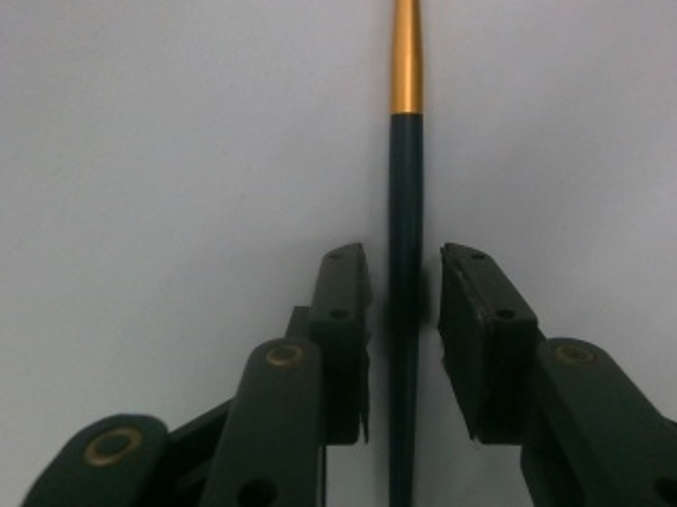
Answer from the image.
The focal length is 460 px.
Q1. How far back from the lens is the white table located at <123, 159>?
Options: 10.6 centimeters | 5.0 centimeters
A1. 10.6 centimeters

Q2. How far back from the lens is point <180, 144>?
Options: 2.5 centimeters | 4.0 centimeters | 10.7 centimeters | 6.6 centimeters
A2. 10.7 centimeters

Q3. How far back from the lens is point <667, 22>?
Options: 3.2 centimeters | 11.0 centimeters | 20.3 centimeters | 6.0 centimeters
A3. 11.0 centimeters

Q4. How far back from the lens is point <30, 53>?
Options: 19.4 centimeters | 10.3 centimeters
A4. 10.3 centimeters

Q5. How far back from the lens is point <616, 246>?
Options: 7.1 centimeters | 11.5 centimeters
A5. 11.5 centimeters

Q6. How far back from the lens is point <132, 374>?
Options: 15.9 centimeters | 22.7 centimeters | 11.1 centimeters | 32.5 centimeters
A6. 11.1 centimeters

